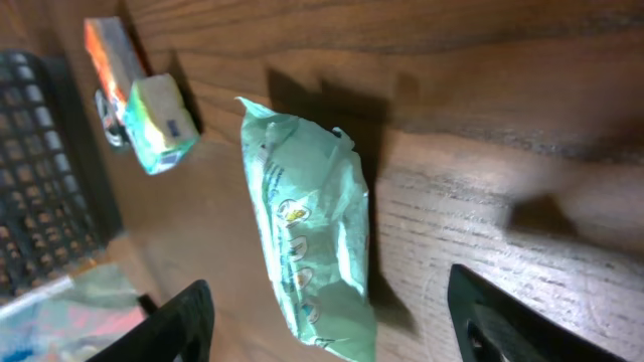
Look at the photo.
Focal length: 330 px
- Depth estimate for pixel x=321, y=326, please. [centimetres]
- Approximately 13.5 centimetres.
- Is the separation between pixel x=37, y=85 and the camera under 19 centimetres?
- No
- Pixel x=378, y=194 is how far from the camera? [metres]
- It's about 0.133 metres away.
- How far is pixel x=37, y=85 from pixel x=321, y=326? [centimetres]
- Around 54.2 centimetres, point to point.
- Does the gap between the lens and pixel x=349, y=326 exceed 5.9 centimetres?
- Yes
